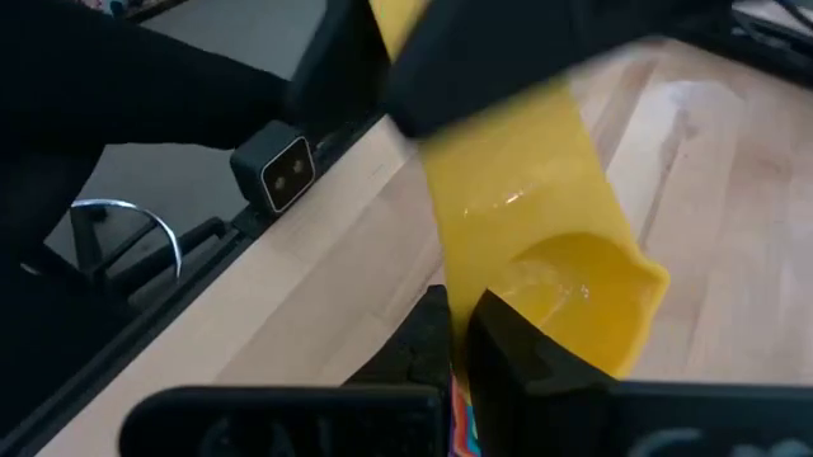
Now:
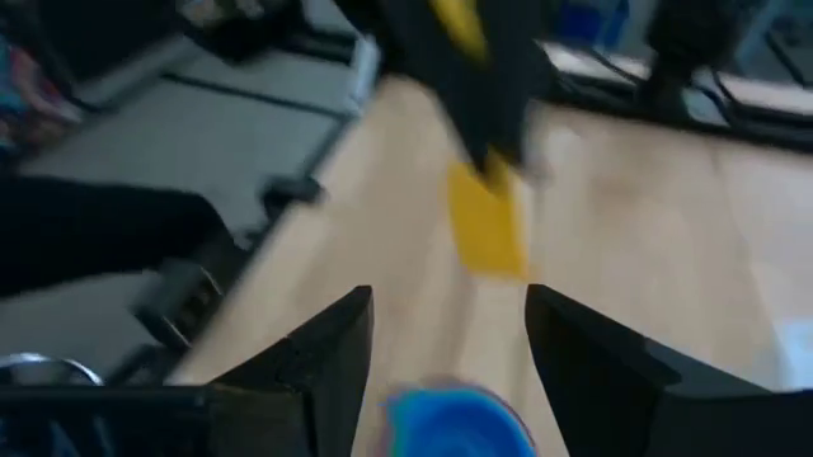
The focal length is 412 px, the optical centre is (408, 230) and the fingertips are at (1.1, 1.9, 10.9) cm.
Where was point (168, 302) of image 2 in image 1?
[264, 158]
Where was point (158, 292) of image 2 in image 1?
[256, 148]
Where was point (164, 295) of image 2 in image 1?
[262, 150]
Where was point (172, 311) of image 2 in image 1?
[266, 169]
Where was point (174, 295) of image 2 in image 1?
[271, 152]
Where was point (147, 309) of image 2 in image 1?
[244, 159]
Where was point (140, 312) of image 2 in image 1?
[236, 161]
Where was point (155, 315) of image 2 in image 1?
[250, 168]
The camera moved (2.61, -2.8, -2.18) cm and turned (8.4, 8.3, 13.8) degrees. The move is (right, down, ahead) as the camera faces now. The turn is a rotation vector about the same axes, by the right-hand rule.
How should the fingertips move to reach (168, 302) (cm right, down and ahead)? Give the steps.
In image 1: (264, 158)
Lens distortion: small
Without the rotation = (264, 158) rotated by (-8.4, -8.3, -13.8) degrees = (188, 262)
Disparity in y = 262 - 302 = -40 px
Pixels from centre = 262 - 230 = 32 px
Depth = (focal length × move down - pixels from centre × move ahead) / disparity = (412 × (-2.8) - 32 × (-2.18)) / (-40) = (-1153.6 - (-69.76)) / (-40) = -1083.84 / (-40) = 27.1 cm
Right of the camera ≈ -16.0 cm
Down from the camera ≈ 4.8 cm
Offset = (right, down, depth) - fingertips = (-16.0, 4.8, 27.1) - (1.1, 1.9, 10.9) = (-17.1, 2.9, 16.2) cm
Between the fingers? no
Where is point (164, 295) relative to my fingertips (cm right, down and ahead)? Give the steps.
In image 1: (262, 150)
Lens distortion: small
Without the rotation = (262, 150) rotated by (-8.4, -8.3, -13.8) degrees = (185, 254)
Disparity in y = 254 - 295 = -41 px
Pixels from centre = 254 - 230 = 24 px
Depth = (focal length × move down - pixels from centre × move ahead) / disparity = (412 × (-2.8) - 24 × (-2.18)) / (-41) = (-1153.6 - (-52.32)) / (-41) = -1101.28 / (-41) = 26.9 cm
Right of the camera ≈ -16.2 cm
Down from the camera ≈ 4.3 cm
Offset = (right, down, depth) - fingertips = (-16.2, 4.3, 26.9) - (1.1, 1.9, 10.9) = (-17.3, 2.4, 16.0) cm
Between the fingers? no
